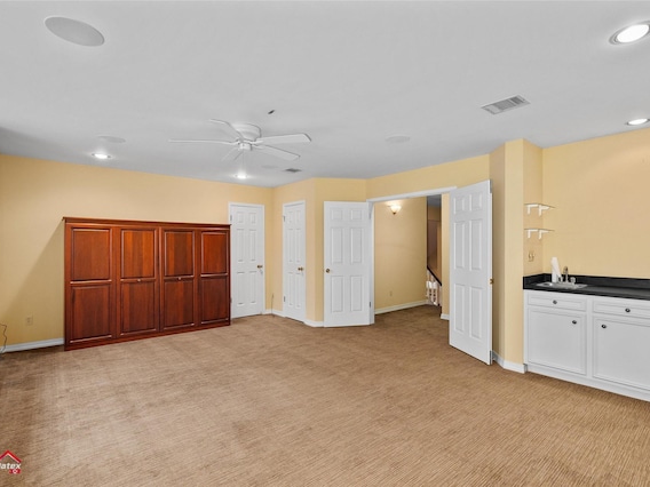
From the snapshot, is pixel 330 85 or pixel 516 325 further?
pixel 516 325

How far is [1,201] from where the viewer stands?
4693 millimetres

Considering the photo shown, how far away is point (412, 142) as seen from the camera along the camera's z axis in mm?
4064

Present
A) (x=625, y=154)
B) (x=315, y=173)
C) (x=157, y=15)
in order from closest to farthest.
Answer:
1. (x=157, y=15)
2. (x=625, y=154)
3. (x=315, y=173)

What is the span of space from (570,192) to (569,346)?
1788 mm

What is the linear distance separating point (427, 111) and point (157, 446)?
11.3 feet

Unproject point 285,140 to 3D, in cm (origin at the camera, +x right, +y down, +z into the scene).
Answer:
(-36, -96, 322)

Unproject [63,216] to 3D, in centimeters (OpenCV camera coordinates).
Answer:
(-373, -38, 502)

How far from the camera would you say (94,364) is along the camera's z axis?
13.8ft

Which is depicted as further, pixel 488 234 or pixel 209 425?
pixel 488 234

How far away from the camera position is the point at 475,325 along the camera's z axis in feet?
14.1

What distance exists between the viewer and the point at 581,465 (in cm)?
221

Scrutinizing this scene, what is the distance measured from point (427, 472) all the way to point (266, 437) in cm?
116

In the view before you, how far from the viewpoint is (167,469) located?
7.34ft

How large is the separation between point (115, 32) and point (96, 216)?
4.19 meters

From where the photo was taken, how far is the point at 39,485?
82.5 inches

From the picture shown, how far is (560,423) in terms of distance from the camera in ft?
8.96

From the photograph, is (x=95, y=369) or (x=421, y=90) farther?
(x=95, y=369)

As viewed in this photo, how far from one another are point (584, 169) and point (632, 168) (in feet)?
1.40

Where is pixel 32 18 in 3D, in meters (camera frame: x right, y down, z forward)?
(-1.56, -1.20, 1.88)

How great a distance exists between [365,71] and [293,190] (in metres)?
4.40

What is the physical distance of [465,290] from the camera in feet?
14.8

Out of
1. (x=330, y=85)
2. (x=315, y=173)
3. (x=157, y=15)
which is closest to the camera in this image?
(x=157, y=15)
